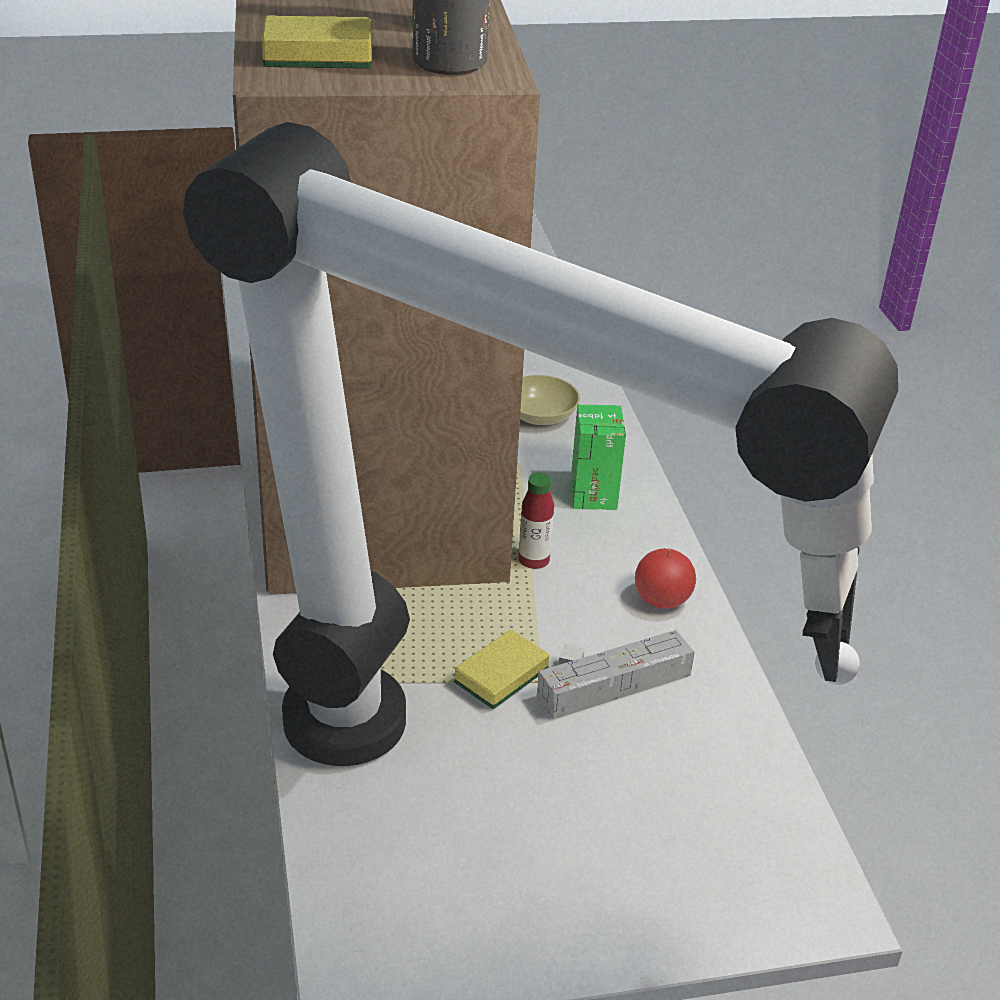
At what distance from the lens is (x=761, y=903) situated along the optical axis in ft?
4.937

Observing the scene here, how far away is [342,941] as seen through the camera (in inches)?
56.89

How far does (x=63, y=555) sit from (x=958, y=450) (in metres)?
2.617

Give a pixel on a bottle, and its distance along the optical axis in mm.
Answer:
(536,522), 1877 mm

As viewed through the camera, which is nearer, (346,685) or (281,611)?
(346,685)

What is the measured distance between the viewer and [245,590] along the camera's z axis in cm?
315.1

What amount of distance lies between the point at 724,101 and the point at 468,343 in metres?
4.208

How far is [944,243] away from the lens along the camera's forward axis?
466.2 centimetres

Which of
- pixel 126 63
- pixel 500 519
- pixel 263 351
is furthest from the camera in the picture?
pixel 126 63

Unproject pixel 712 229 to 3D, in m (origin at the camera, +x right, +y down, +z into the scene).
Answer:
(0.681, -0.867, 4.670)

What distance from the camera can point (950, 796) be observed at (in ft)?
9.063

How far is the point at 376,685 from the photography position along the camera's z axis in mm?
1627

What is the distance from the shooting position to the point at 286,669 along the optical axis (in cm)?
158.2

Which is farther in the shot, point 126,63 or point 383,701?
point 126,63

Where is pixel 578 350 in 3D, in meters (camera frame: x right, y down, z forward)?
(0.066, -0.125, 1.217)

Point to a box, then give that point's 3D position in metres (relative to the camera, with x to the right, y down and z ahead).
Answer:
(614, 674), at (0.134, 0.205, 1.710)

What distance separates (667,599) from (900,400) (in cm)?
226.1

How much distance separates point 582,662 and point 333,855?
14.97 inches

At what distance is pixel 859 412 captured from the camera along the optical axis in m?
1.125
